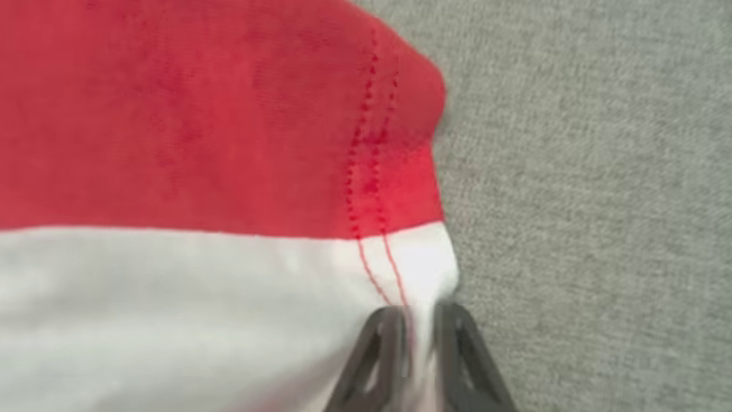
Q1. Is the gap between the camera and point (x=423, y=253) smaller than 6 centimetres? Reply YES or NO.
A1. NO

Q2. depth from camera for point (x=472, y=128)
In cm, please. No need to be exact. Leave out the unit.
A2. 11

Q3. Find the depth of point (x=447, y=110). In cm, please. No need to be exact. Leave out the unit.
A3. 11

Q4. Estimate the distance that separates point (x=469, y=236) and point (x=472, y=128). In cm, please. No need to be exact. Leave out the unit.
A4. 2

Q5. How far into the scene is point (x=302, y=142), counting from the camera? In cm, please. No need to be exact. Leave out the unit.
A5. 11

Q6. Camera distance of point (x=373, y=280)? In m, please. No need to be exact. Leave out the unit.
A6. 0.10

